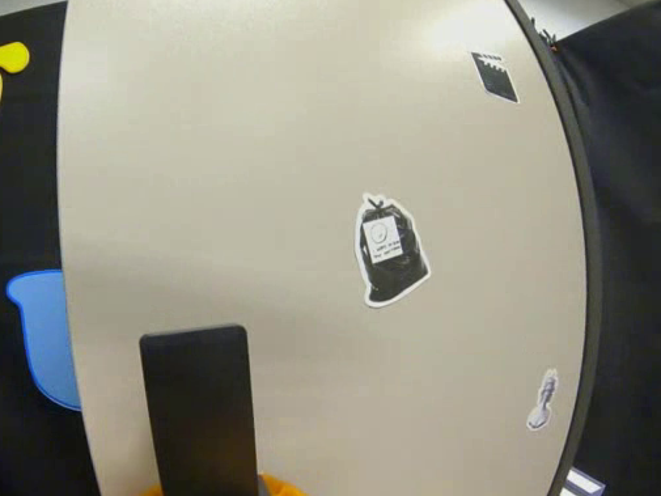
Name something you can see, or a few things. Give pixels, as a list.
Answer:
- bin-bag sticker (392, 250)
- shoe cabinet door (318, 203)

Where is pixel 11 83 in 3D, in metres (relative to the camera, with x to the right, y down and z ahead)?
(-0.588, -0.408, 0.615)

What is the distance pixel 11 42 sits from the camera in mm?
618

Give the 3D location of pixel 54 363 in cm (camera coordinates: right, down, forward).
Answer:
(-44.7, 21.2, 57.2)

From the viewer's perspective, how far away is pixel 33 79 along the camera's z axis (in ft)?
2.070

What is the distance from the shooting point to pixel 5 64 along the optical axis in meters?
0.612

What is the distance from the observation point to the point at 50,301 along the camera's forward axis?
1.937 feet

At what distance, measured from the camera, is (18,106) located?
2.027 ft

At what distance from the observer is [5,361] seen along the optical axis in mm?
554

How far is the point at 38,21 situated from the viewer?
0.641 metres

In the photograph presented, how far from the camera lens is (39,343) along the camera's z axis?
0.573 metres

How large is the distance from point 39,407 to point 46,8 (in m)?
0.961
